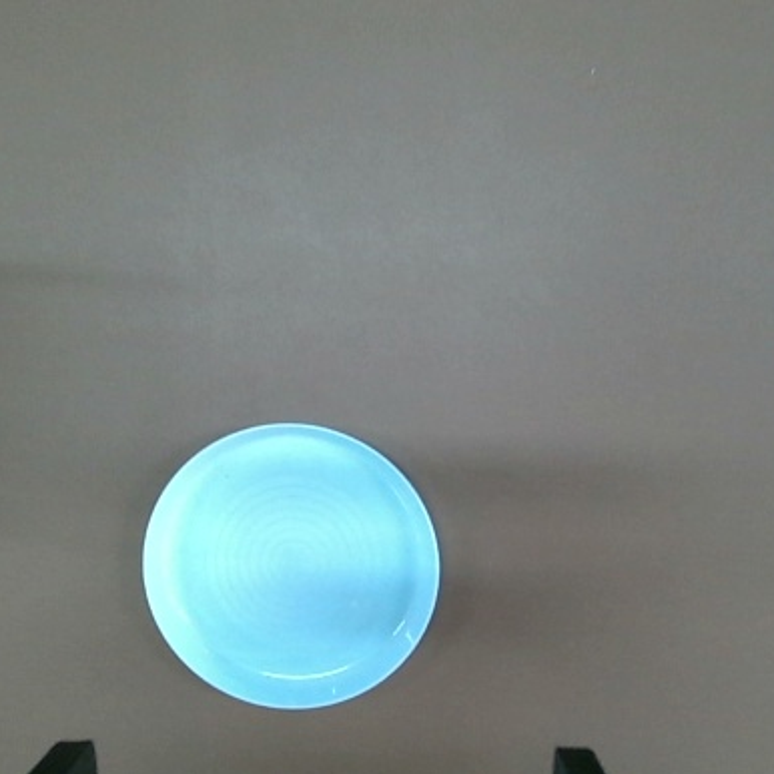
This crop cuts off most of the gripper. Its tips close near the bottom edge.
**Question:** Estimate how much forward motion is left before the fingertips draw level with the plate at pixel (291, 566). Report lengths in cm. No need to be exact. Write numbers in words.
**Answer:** Thirty-four centimetres

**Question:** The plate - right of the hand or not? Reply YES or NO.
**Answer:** NO

